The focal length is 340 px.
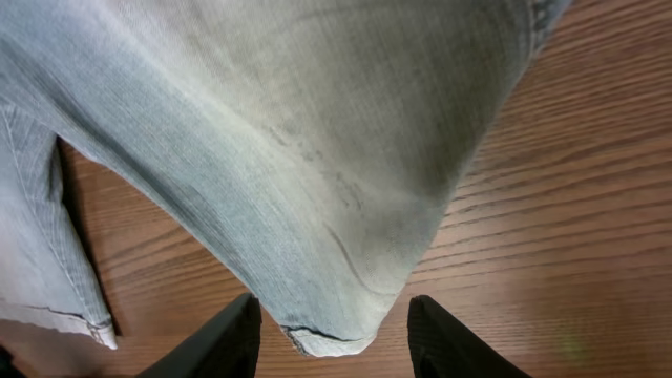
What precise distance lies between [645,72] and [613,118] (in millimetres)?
20

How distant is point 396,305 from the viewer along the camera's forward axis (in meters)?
0.24

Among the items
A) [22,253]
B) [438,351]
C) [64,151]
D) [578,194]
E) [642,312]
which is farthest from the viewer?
[22,253]

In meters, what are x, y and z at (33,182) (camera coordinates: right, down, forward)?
(-0.210, -0.004, 0.236)

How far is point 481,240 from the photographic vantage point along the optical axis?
19.7cm

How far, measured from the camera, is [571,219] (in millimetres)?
179

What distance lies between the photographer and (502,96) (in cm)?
15.5

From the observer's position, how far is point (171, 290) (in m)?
0.28

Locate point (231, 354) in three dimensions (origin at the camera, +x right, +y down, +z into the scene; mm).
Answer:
(-22, 36, 73)

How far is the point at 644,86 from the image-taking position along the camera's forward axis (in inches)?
5.60

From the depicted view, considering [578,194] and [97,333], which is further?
[97,333]

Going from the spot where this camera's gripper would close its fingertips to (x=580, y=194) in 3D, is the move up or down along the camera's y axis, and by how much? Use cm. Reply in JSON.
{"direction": "up", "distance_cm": 3.1}

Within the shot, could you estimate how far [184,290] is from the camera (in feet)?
0.91

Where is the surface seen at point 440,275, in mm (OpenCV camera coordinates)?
(68, 56, 215)

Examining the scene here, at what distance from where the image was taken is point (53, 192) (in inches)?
9.39

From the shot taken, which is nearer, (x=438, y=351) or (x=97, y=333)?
(x=438, y=351)

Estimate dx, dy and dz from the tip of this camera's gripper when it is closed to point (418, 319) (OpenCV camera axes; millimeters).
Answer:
(22, -2, -10)

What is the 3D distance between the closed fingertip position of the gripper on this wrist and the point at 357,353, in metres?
0.18

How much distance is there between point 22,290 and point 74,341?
0.08m

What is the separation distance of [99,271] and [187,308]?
82 mm

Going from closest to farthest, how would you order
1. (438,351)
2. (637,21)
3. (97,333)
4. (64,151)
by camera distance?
(438,351) → (637,21) → (64,151) → (97,333)

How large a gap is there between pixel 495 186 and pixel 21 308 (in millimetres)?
456

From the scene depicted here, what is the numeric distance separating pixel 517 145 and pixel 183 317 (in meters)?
0.29

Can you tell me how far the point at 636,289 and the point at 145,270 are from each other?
1.100 ft

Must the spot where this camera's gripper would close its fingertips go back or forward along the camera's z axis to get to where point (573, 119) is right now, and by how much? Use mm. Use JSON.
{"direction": "forward", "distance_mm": 59}

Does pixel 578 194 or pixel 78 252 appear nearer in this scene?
pixel 578 194

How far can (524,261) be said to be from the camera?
0.20 m
